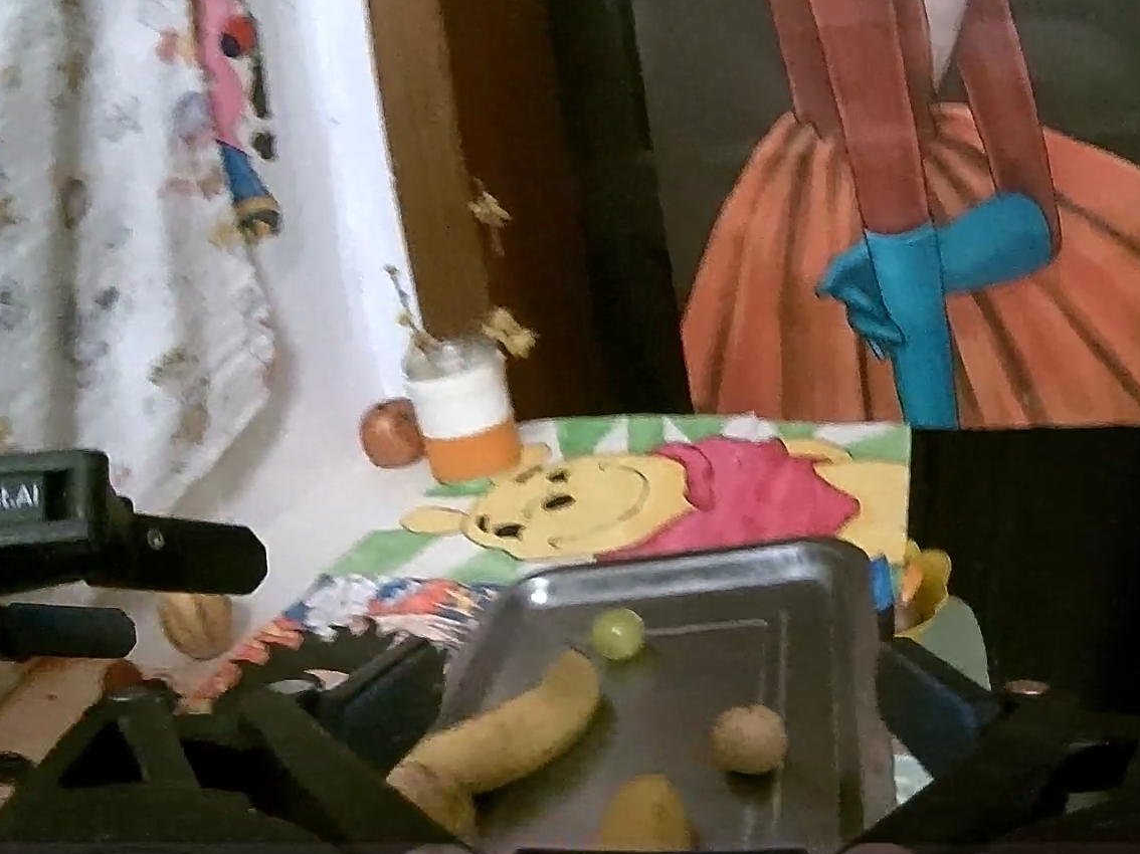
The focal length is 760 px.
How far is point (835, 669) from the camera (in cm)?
31.2
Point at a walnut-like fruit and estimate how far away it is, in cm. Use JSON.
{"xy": [197, 624], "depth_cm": 38.5}
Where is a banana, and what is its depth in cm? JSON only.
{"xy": [522, 739], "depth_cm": 28.6}
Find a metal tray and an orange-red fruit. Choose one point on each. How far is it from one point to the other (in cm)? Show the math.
Metal tray: at (813, 569), depth: about 37.9 cm
Orange-red fruit: at (391, 431), depth: about 64.4 cm
Offset across the image: about 32.9 cm
Depth offset = 64.4 - 37.9 = 26.5 cm
Total distance = sqrt(offset across the image^2 + depth offset^2) = sqrt(32.9^2 + 26.5^2) = 42.2 cm
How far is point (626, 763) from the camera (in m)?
0.292
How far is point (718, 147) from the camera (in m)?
0.740
